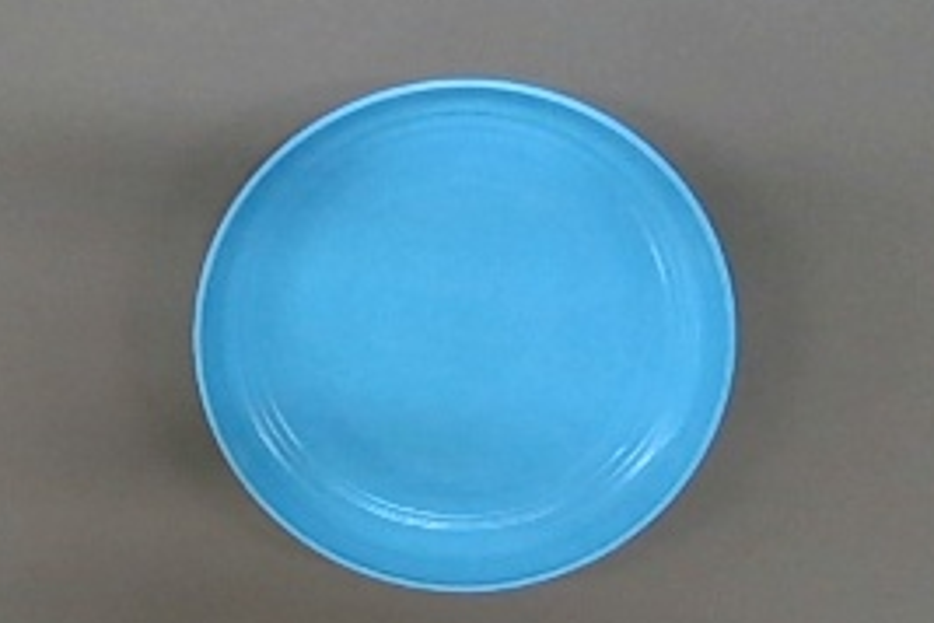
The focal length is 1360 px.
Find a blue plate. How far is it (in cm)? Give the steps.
Position in the image: (467, 295)
Edge pixels: (197, 336), (732, 336)
Size in pixels = 732 - 197 = 535 px
Real size ≈ 19.6 cm
Depth = focal length × real size / size in pixels = 1360 × 19.6 / 535 = 49.8 cm
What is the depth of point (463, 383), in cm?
52.2
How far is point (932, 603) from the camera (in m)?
0.549
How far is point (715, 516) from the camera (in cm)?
54.0
